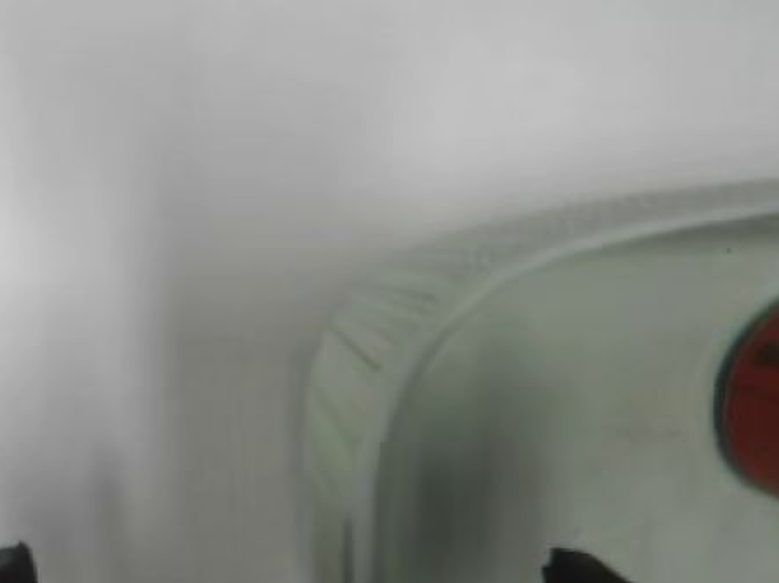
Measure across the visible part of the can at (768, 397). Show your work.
Actual size ≈ 4.4 cm
Opposite edges: (768, 304), (768, 493)
Apparent size = 493 - 304 = 189 px
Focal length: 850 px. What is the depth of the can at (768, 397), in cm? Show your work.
Depth = focal length · actual size / apparent size = 850 · 4.4 / 189 = 19.8 cm
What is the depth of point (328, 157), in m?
0.181
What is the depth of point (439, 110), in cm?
18.2
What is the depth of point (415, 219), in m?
0.187
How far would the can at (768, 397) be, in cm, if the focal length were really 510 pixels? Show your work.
Depth = focal length · actual size / apparent size = 510 · 4.4 / 189 = 11.9 cm
